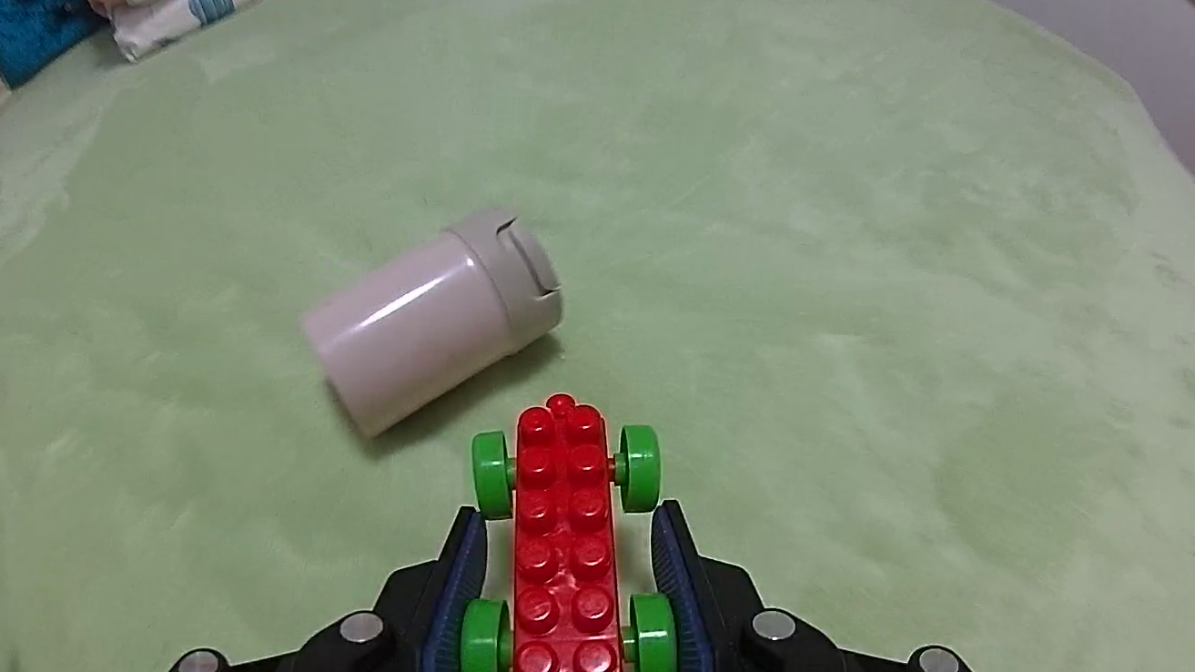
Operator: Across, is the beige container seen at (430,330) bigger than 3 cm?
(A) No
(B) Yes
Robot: B
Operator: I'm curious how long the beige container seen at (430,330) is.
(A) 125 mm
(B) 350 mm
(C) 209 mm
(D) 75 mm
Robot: D
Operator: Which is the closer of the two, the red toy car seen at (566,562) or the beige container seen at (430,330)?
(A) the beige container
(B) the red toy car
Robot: B
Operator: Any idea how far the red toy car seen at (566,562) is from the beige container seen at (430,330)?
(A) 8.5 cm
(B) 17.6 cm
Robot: A
